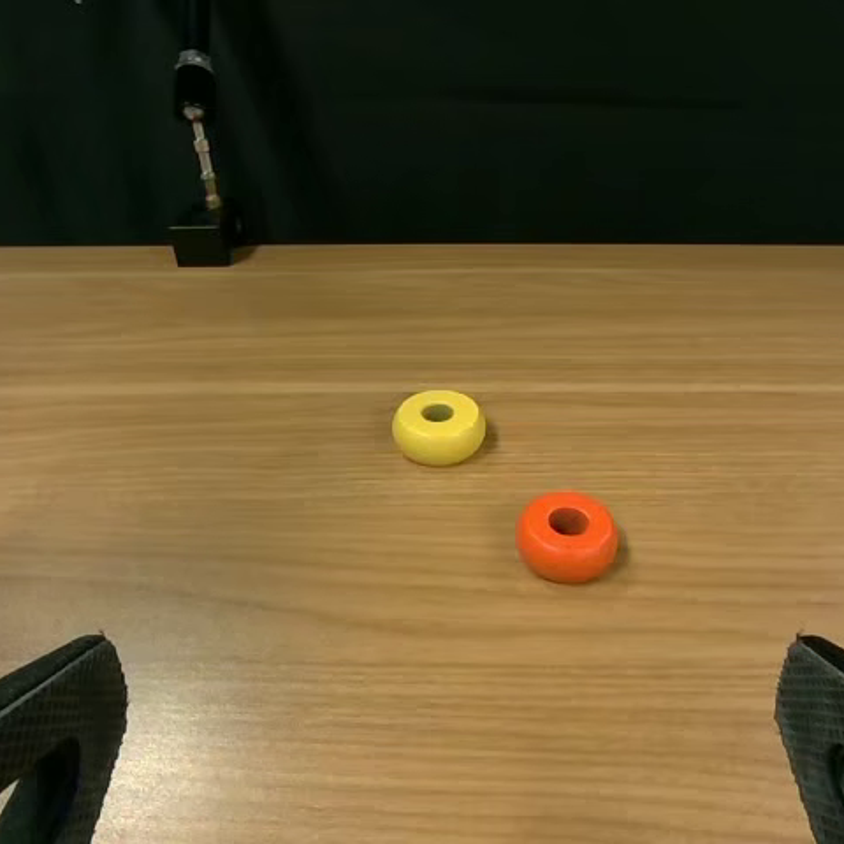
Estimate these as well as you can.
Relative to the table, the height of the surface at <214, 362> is 0.0 cm.
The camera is 22.8 cm above the table.
